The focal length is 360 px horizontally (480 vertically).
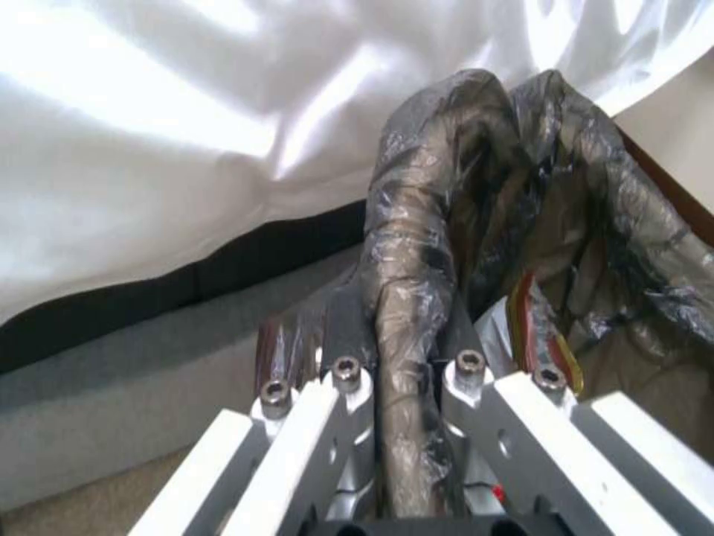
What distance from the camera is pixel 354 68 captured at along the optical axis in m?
0.24

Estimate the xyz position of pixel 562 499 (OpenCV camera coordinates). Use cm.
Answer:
(4.0, 3.3, 7.0)

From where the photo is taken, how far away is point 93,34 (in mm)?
163

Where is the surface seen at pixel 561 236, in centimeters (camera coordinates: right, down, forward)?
(9.9, -1.3, 17.8)

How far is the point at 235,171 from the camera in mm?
232

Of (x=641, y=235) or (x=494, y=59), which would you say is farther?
(x=494, y=59)

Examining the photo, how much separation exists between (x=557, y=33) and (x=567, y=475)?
0.33 m

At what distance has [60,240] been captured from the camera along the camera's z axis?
8.03 inches

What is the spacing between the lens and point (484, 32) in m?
0.28

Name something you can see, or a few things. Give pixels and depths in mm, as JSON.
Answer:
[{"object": "crinkled dark liner", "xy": [417, 245], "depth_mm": 128}]

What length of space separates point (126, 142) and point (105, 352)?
0.26m

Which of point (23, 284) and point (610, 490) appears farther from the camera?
point (23, 284)

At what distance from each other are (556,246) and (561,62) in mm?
219

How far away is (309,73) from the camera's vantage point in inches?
8.85

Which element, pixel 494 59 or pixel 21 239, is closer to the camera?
pixel 21 239

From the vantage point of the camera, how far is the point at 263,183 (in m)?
0.25

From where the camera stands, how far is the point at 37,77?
15.9 centimetres

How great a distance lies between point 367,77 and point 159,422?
0.38 m
